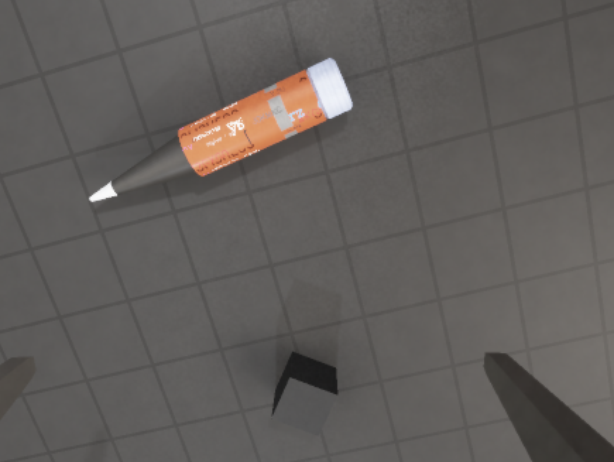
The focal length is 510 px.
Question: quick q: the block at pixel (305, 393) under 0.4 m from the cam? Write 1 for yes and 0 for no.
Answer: 1

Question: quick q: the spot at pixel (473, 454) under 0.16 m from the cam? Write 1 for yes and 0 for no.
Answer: 0

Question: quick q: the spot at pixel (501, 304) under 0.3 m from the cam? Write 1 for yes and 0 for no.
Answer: 1

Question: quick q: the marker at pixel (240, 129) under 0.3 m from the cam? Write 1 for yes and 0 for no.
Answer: 1

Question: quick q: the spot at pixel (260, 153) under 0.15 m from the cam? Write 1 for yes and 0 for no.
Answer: 0

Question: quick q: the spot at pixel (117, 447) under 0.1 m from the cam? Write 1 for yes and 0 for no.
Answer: 0

